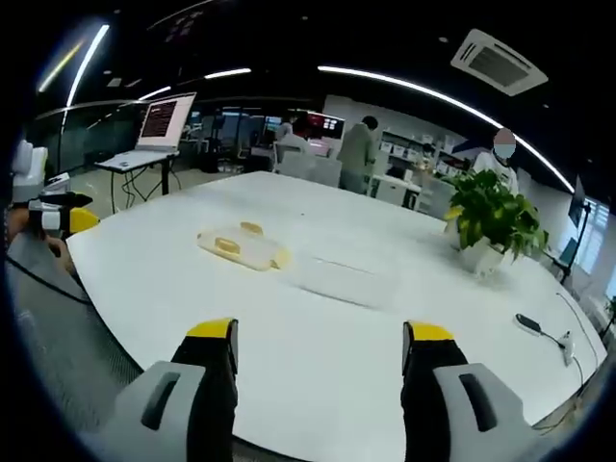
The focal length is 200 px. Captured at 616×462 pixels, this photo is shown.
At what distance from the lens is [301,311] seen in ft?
0.943

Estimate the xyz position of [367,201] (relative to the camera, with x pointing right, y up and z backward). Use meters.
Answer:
(0.280, 0.179, -1.075)

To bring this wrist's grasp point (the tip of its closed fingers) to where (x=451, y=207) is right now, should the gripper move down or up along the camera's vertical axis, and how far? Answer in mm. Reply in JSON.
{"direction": "up", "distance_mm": 142}

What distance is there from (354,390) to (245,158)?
207.72 inches

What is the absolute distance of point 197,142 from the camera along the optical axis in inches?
171.38

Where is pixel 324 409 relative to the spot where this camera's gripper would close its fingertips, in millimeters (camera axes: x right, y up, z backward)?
(-2, -127, -25)

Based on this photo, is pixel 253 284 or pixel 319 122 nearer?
pixel 253 284

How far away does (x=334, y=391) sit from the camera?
17.6cm

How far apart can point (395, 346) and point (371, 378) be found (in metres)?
0.073

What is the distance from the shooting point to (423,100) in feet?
12.557

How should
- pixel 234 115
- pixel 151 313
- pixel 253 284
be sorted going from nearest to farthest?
pixel 151 313 → pixel 253 284 → pixel 234 115

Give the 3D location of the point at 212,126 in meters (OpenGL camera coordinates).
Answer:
(-2.718, 2.839, -4.297)

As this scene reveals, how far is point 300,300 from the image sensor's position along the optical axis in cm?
30.8

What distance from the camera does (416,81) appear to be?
9.487ft

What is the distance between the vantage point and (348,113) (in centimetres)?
447.7

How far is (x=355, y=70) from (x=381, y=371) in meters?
4.804

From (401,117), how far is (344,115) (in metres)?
1.531

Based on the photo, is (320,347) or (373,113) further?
(373,113)

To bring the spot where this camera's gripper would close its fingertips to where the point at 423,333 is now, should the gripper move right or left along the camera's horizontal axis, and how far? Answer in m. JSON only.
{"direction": "right", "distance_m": 0.042}

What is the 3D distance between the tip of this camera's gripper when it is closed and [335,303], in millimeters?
198

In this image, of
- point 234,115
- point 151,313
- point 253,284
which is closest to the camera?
point 151,313

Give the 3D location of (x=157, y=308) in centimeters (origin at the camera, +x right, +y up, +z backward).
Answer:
(-22.5, -10.5, -21.0)

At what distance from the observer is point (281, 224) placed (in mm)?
559

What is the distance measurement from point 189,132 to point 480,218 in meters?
6.104

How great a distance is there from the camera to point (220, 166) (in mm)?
4577

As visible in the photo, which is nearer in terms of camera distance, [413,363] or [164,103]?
[413,363]

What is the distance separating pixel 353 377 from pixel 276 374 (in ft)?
0.296
